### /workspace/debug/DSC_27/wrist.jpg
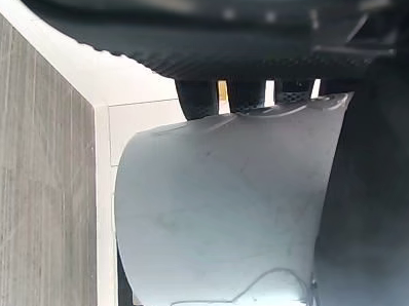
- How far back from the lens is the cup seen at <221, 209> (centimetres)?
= 7.9
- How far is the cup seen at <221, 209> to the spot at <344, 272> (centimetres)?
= 3.3
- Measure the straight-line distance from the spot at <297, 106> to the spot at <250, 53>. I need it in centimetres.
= 2.9
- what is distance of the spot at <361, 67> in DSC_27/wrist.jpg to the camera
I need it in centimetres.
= 6.3
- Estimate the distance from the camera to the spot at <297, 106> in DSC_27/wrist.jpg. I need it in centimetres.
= 8.5
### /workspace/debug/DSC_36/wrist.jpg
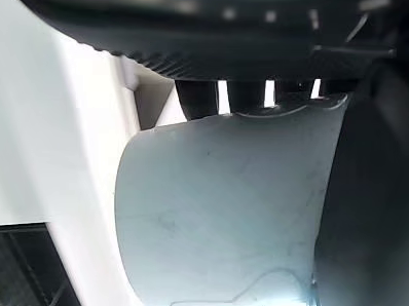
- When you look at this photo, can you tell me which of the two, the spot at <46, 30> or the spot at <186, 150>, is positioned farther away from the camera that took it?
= spot at <46, 30>
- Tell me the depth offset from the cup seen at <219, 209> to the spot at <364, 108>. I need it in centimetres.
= -2.5
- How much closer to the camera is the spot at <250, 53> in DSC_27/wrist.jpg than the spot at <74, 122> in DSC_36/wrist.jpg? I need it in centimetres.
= 15.0
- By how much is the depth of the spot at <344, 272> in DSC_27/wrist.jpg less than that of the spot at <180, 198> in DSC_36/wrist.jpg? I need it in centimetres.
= 2.1
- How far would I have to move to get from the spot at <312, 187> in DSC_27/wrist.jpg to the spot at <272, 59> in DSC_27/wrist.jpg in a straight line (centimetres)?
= 3.1
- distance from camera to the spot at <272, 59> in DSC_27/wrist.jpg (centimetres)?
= 6.4
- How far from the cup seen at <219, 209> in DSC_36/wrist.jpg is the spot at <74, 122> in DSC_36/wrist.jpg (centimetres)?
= 16.3
